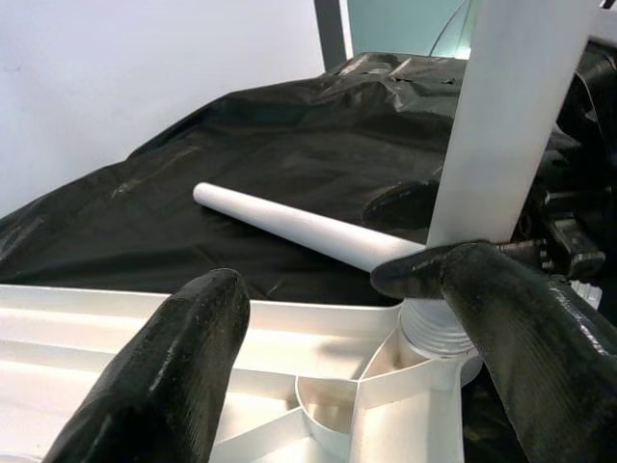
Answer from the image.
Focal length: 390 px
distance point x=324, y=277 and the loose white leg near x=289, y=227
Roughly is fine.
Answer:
6 cm
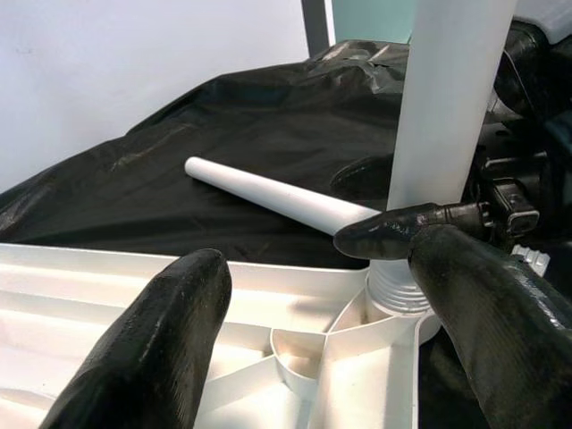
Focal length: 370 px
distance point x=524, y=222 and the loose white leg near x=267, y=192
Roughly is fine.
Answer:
23 cm
